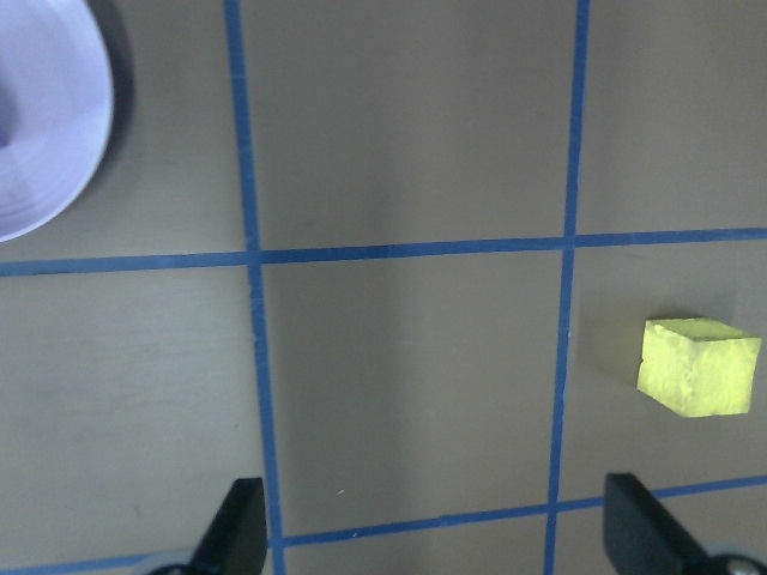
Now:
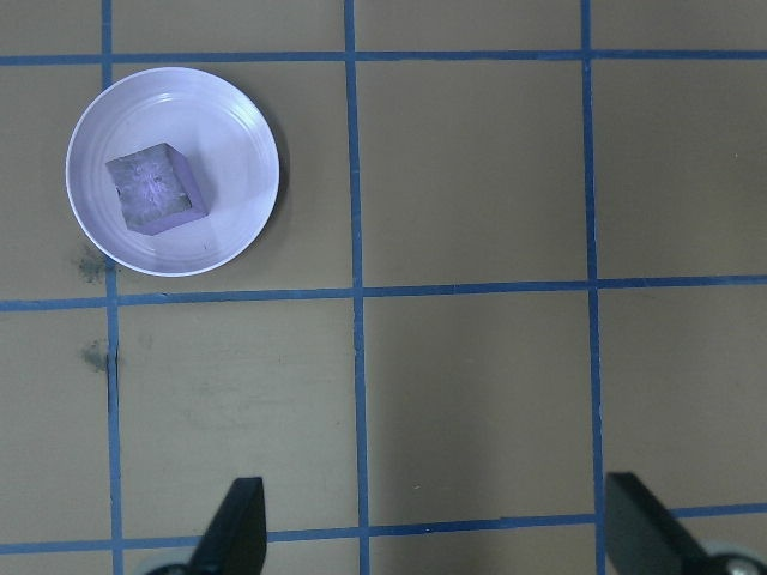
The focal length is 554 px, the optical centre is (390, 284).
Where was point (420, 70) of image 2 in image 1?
out of view
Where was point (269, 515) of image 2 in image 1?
[154, 535]
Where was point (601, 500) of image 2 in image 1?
[556, 489]
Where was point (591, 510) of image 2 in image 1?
[544, 501]
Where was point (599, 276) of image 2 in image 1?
[579, 231]
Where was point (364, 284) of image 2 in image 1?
[263, 246]
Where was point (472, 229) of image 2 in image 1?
[415, 166]
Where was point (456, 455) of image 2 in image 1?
[388, 453]
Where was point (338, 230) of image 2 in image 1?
[219, 168]
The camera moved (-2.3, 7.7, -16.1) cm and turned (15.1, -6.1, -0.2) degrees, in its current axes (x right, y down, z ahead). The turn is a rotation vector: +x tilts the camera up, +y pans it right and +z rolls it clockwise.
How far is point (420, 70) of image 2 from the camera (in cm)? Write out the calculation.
Match in image 1: out of view, so can't triangulate
Estimated depth ~ 56.2 cm
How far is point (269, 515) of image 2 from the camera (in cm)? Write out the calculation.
Match in image 1: (154, 535)
Lens distortion: small
Without the rotation = (154, 535) rotated by (-15.1, 6.1, 0.2) degrees = (186, 722)
Parallax in y = 722 - 515 = 207 px
Pixels from centre = 722 - 284 = 438 px
Depth = (focal length * move down - pixels from centre * move ahead) / parallax = (554 * 7.7 - 438 * (-16.1)) / 207 = (4265.8 - (-7051.8)) / 207 = 11317.6 / 207 = 54.7 cm
